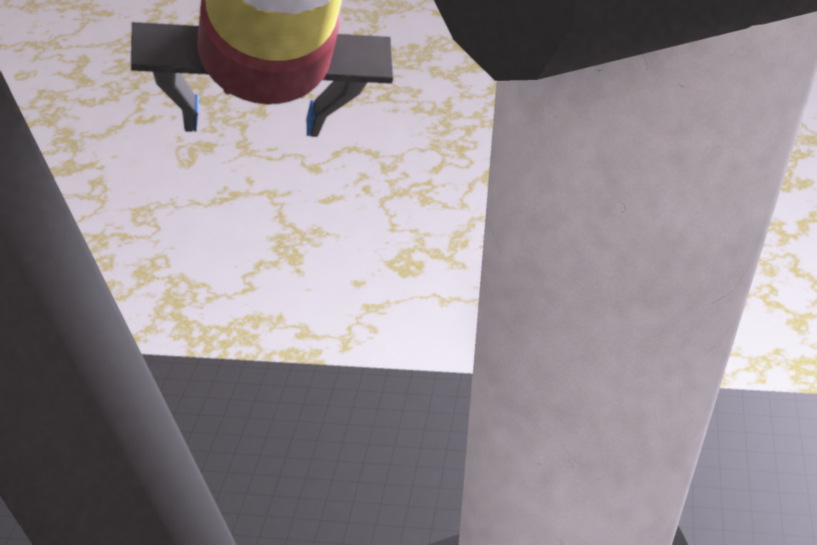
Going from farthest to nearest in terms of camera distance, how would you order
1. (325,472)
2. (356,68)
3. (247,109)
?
(247,109) → (325,472) → (356,68)

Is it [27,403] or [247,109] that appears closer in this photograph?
[27,403]

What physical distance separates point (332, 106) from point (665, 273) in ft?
1.34

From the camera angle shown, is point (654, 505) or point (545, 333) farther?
point (654, 505)

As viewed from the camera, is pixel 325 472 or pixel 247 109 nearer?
pixel 325 472

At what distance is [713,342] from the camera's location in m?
0.28

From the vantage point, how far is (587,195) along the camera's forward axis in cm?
24.3

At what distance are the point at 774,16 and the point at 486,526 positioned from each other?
0.586 feet

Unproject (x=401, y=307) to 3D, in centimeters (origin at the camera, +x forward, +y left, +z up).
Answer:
(234.4, 1.3, -6.5)

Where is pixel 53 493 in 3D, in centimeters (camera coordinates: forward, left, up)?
(33.0, 9.2, -5.7)

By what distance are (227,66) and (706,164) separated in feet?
1.21

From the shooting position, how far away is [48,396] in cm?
31.1

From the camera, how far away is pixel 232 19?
1.763ft

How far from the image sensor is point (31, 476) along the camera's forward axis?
325mm

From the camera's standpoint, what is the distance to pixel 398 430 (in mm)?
741

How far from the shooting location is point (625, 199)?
0.24m

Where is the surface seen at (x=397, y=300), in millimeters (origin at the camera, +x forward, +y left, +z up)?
(2364, 20, -51)

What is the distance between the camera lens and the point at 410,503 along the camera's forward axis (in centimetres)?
69.4

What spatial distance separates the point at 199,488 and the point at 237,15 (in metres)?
0.24

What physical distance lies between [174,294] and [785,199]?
1228mm

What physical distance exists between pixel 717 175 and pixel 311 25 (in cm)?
33.0

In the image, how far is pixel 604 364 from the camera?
27.4 cm

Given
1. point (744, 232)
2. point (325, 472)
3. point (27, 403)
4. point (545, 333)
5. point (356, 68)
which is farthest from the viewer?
point (325, 472)
